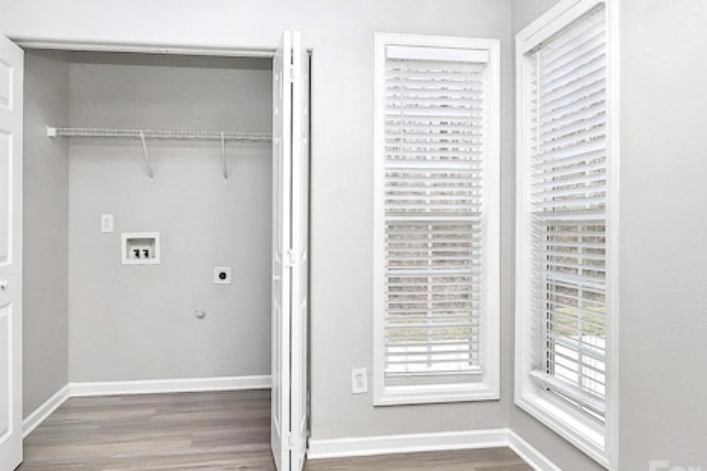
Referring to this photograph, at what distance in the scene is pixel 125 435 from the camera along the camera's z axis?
2.84 meters

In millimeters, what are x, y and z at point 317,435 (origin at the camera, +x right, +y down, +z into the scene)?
(-189, 1026, 2629)

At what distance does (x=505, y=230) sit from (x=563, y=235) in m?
0.41

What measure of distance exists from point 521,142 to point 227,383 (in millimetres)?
2602

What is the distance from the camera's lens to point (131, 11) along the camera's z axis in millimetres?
2411

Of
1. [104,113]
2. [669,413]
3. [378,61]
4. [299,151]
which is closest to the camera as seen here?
[669,413]

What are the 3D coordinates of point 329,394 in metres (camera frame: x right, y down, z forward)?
(-0.13, 0.82, 2.64)

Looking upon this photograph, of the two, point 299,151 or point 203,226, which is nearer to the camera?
point 299,151

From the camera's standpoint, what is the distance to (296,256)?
2.23 m

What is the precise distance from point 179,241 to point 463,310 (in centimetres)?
208

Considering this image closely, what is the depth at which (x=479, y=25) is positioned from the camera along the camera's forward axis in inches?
108

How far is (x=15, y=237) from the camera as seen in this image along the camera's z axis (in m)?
2.34

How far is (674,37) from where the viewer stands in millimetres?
1738

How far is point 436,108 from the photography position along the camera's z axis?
273 cm

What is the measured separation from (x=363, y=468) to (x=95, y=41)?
2.48m

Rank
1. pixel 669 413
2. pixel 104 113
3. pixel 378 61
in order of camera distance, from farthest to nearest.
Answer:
pixel 104 113 → pixel 378 61 → pixel 669 413

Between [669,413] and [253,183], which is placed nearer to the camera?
[669,413]

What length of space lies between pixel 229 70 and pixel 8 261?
2.07 meters

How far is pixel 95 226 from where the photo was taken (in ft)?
11.5

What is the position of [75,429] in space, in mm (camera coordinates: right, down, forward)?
(-1637, 1137, 2901)

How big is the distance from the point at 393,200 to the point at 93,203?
2212 mm

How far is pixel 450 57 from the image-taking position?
8.89ft

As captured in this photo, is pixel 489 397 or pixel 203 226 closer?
pixel 489 397
